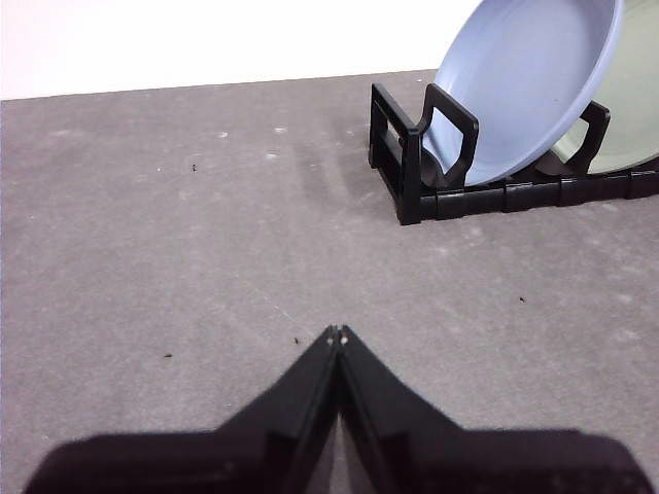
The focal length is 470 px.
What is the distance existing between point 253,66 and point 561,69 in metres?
0.458

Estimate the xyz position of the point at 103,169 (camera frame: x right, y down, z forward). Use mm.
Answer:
(-227, -76, 456)

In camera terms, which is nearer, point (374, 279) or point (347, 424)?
point (347, 424)

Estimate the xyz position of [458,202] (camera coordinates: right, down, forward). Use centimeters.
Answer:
(9.7, -3.7, 37.3)

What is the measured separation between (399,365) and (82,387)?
0.168 m

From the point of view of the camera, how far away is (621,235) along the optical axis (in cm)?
35.4

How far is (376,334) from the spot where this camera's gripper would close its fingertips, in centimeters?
14.6

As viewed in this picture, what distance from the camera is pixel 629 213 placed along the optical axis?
379 mm

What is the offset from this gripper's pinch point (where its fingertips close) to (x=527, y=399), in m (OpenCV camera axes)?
(0.096, 0.050, 0.104)

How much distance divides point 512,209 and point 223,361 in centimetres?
26.0

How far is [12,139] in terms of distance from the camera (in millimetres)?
520

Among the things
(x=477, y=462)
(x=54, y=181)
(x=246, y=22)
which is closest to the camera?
(x=477, y=462)

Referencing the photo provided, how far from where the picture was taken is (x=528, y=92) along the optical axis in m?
0.372

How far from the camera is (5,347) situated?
0.270 metres

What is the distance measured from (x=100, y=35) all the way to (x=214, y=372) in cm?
56.2

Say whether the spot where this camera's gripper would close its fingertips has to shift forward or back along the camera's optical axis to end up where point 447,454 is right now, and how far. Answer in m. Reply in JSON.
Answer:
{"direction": "back", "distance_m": 0.079}

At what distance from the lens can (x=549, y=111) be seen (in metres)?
0.341

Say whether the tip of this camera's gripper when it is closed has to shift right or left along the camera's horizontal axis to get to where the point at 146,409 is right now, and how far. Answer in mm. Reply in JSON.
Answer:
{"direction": "left", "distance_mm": 95}

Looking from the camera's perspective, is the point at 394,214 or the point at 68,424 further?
the point at 394,214

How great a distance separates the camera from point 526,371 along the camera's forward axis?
0.824 ft

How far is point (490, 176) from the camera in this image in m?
0.357

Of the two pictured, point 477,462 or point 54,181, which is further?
point 54,181

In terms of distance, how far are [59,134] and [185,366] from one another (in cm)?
40.7

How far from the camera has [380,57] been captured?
2.335ft

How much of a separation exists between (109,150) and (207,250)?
22.9cm

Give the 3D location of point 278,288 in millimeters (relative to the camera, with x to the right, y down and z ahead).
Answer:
(-39, 27, 309)

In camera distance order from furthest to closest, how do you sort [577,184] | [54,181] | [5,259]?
[54,181] > [577,184] > [5,259]
